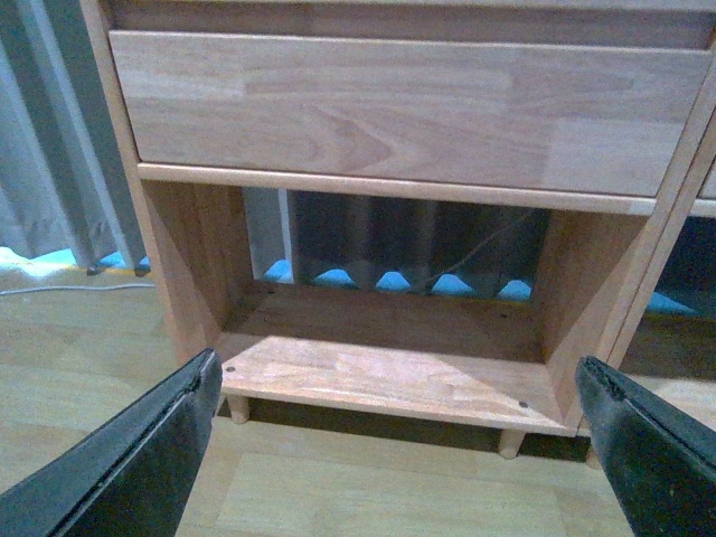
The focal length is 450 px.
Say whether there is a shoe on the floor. No, there is no shoe on the floor.
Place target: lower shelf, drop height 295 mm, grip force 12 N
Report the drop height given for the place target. 295 mm
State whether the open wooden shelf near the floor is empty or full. Empty
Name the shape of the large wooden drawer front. Long rectangle
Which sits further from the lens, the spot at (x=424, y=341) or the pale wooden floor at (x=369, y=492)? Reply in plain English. The spot at (x=424, y=341) is further.
